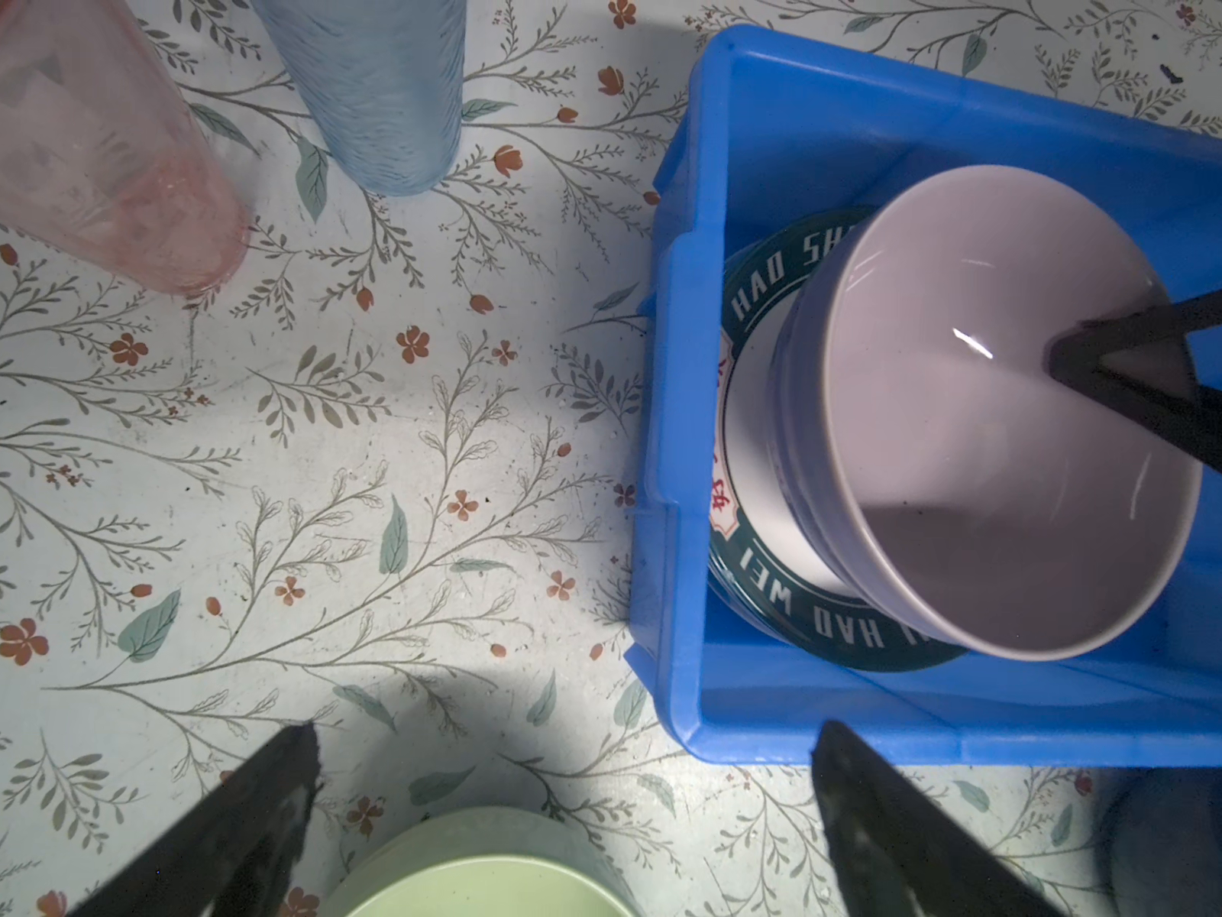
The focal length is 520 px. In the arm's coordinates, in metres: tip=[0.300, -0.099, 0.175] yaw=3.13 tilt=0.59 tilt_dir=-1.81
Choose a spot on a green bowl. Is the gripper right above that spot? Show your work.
Green bowl: at (494, 861)
Spot straight below the gripper: (504, 608)
Offset right in the image: about -0.007 m
Offset up in the image: about -0.073 m
Image right, in the arm's axes = (cos(yaw), sin(yaw)) = (cos(3.13), sin(3.13)) = (-1.000, 0.012)
Image up, in the arm's axes = (-sin(yaw), cos(yaw)) = (-0.012, -1.000)
Move = offset right * image right + offset up * image up = -0.007 * (-1.000, 0.012) + (-0.073) * (-0.012, -1.000) = (0.008, 0.073) m
Target = tip + move = (0.300, -0.099) + (0.008, 0.073) = (0.308, -0.026) m
Length of the move = sqrt(0.008^2 + 0.073^2) = 0.073 m
Lined up (within 0.02 m)? 0.073 >= 0.02, so no
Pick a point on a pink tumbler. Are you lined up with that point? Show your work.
Pink tumbler: at (16, 103)
Spot straight below the gripper: (504, 608)
Offset right in the image: about -0.127 m
Offset up in the image: about 0.135 m
Image right, in the arm's axes = (cos(yaw), sin(yaw)) = (cos(3.13), sin(3.13)) = (-1.000, 0.012)
Image up, in the arm's axes = (-sin(yaw), cos(yaw)) = (-0.012, -1.000)
Move = offset right * image right + offset up * image up = -0.127 * (-1.000, 0.012) + 0.135 * (-0.012, -1.000) = (0.125, -0.137) m
Target = tip + move = (0.300, -0.099) + (0.125, -0.137) = (0.425, -0.236) m
Length of the move = sqrt(0.125^2 + (-0.137)^2) = 0.185 m
Lined up (within 0.02 m)? 0.185 >= 0.02, so no
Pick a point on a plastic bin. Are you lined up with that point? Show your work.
Plastic bin: at (815, 125)
Spot straight below the gripper: (504, 608)
Offset right in the image: about 0.124 m
Offset up in the image: about 0.192 m
Image right, in the arm's axes = (cos(yaw), sin(yaw)) = (cos(3.13), sin(3.13)) = (-1.000, 0.012)
Image up, in the arm's axes = (-sin(yaw), cos(yaw)) = (-0.012, -1.000)
Move = offset right * image right + offset up * image up = 0.124 * (-1.000, 0.012) + 0.192 * (-0.012, -1.000) = (-0.126, -0.191) m
Target = tip + move = (0.300, -0.099) + (-0.126, -0.191) = (0.174, -0.290) m
Length of the move = sqrt((-0.126)^2 + (-0.191)^2) = 0.229 m
Lined up (within 0.02 m)? 0.229 >= 0.02, so no
